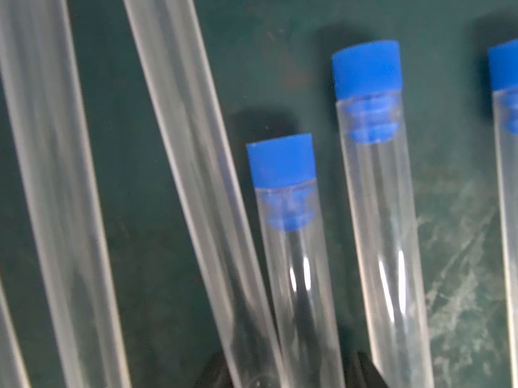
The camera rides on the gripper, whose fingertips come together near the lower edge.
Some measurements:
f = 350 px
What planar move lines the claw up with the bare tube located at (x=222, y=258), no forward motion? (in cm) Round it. left 2cm, up 3cm
